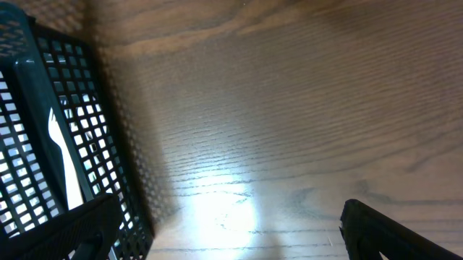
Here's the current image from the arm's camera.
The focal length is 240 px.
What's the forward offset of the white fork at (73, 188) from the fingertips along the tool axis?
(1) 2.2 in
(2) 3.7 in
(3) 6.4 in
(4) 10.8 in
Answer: 3
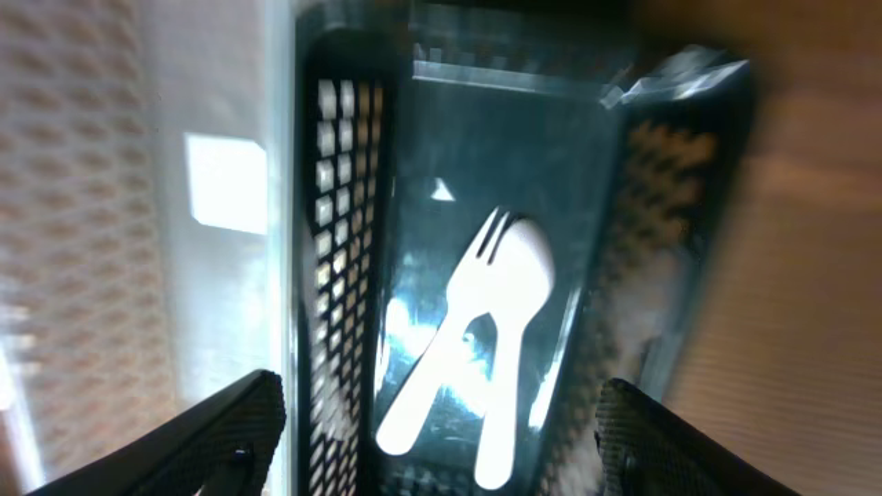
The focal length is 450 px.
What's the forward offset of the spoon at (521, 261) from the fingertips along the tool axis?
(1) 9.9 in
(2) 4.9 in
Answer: 2
